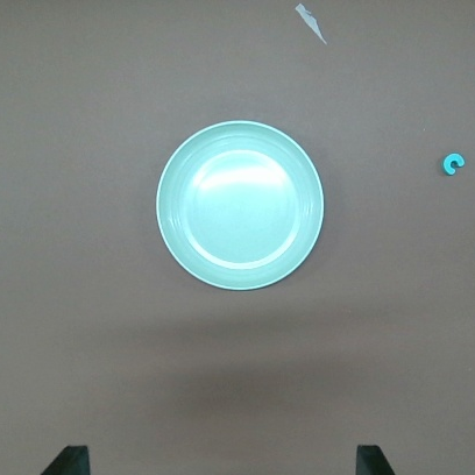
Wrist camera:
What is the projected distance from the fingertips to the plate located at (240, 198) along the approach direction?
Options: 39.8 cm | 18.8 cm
39.8 cm
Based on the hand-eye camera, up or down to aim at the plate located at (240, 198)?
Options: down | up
up
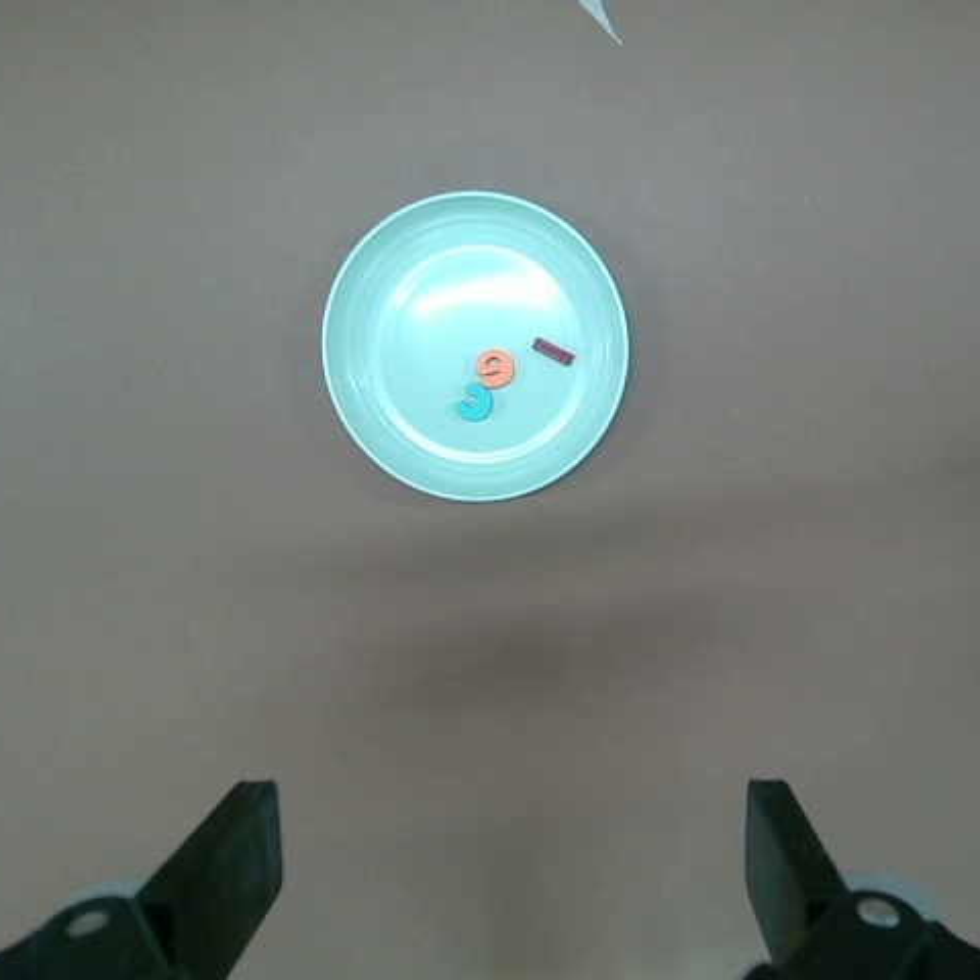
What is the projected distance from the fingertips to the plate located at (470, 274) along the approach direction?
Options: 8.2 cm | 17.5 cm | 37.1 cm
37.1 cm
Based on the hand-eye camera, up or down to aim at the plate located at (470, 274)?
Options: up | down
up
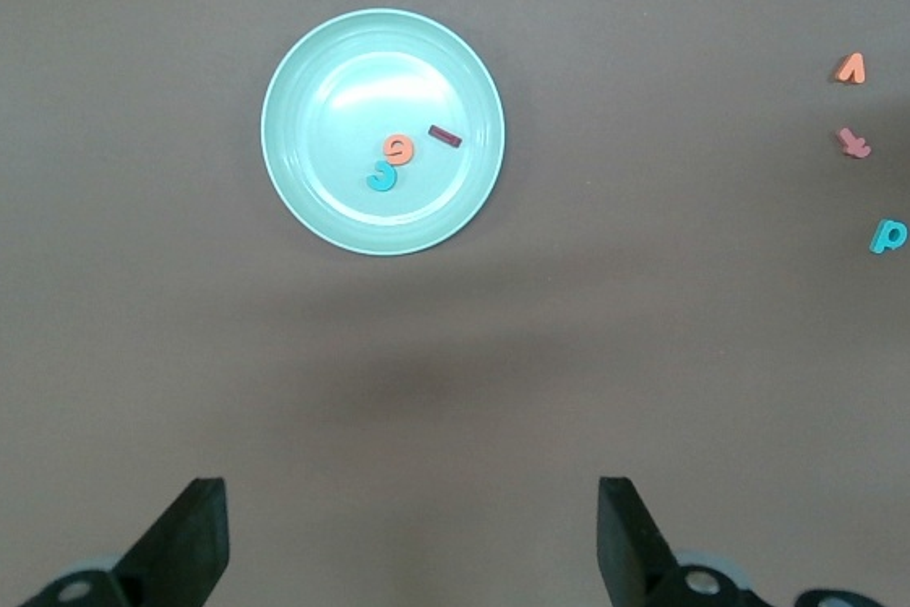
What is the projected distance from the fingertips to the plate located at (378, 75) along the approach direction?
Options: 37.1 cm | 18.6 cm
37.1 cm
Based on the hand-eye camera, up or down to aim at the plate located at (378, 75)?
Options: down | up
up
